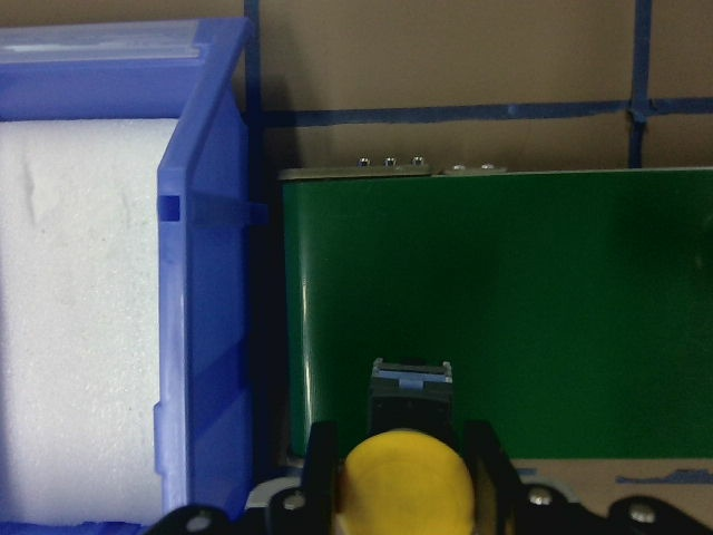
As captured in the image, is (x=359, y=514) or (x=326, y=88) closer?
(x=359, y=514)

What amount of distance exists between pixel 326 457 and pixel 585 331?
18.1 cm

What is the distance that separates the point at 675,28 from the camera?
12.42 inches

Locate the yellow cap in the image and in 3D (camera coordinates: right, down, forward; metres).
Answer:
(408, 484), at (0.012, 0.054, 0.129)

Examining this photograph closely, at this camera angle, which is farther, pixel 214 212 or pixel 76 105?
pixel 76 105

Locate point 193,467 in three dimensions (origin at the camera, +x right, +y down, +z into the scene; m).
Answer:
(-0.070, 0.084, 0.218)

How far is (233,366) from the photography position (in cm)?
29.6

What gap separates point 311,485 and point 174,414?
113 millimetres

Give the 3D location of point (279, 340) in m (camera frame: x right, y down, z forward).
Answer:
(-0.054, 0.047, 0.345)

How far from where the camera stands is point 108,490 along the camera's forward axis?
0.330 m

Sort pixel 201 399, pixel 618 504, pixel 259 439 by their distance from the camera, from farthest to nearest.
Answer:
pixel 259 439, pixel 201 399, pixel 618 504

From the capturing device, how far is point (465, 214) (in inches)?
10.41

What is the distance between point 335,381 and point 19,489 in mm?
232

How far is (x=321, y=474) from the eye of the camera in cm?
12.6

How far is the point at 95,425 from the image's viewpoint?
12.88 inches

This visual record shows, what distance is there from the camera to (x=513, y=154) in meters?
0.328

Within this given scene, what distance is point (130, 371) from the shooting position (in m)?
0.323
